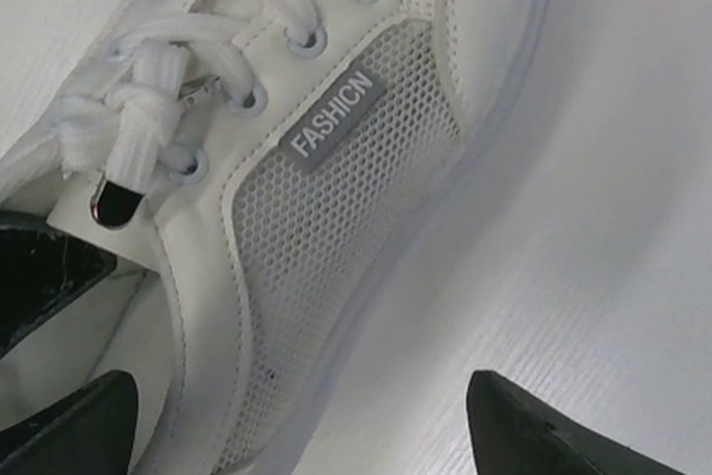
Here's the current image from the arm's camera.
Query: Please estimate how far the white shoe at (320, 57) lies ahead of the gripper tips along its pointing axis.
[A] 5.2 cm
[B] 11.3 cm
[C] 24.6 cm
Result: [A] 5.2 cm
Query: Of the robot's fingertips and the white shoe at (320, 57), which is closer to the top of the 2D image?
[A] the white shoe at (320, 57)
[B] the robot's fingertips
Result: [A] the white shoe at (320, 57)
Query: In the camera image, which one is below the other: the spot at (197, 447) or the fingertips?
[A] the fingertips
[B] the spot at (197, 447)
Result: [B] the spot at (197, 447)
